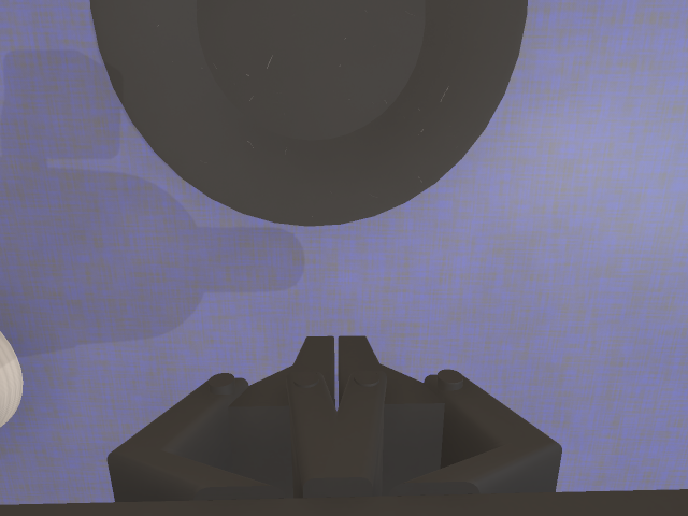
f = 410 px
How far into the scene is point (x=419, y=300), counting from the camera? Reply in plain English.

It's 21.2 cm away.

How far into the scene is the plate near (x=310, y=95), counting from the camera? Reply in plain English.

It's 18.3 cm away.

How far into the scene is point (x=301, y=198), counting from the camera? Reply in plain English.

It's 18.5 cm away.

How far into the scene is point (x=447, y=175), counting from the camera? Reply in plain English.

It's 19.5 cm away.

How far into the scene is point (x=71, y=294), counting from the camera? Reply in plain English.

It's 21.5 cm away.

